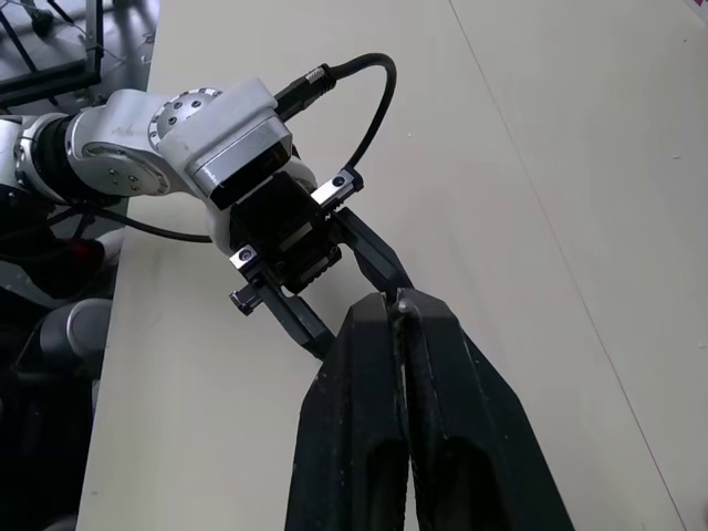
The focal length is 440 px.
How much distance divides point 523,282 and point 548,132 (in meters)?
0.176

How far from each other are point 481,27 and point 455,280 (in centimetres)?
35.1

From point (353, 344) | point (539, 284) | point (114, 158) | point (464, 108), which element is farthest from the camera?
point (464, 108)

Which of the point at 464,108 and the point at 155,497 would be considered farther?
the point at 464,108

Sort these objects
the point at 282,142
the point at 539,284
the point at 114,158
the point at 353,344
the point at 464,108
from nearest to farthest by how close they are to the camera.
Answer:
the point at 353,344 → the point at 282,142 → the point at 114,158 → the point at 539,284 → the point at 464,108

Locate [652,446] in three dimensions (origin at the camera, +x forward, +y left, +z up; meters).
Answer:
(0.298, -0.206, -0.125)

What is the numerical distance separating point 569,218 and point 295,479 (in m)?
0.395

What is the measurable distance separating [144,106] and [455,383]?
28.7 cm

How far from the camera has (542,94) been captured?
0.466m

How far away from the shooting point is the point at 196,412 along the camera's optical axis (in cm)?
33.9

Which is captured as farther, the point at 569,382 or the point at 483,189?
the point at 483,189

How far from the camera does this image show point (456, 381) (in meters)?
0.066

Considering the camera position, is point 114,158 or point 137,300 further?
point 137,300

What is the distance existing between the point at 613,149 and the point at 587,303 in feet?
0.562

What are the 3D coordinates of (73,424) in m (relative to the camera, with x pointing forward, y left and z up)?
(0.477, 0.308, -0.177)

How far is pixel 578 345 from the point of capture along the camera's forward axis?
0.335 m

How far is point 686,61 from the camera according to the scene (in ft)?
1.532

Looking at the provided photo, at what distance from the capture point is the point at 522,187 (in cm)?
41.1

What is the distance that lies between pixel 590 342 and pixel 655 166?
0.642 feet

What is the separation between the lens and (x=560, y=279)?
363mm

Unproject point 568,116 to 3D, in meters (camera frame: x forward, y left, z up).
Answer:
(0.447, -0.223, 0.152)

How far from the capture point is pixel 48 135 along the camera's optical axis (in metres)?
0.300

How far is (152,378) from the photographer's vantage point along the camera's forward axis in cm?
35.6
